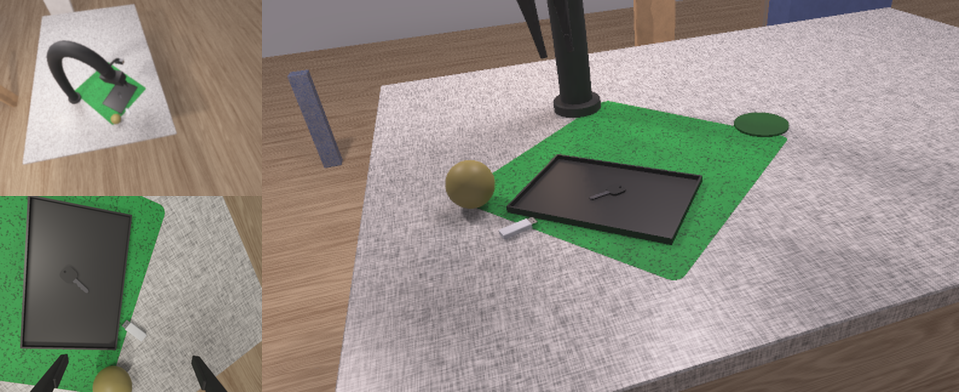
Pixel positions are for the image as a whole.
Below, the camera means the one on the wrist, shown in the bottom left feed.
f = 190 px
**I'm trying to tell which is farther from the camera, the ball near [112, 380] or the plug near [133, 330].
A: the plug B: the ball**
A

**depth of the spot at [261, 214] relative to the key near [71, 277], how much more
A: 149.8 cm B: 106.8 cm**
B

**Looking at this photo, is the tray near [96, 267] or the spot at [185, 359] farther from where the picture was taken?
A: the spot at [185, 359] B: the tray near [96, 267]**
A

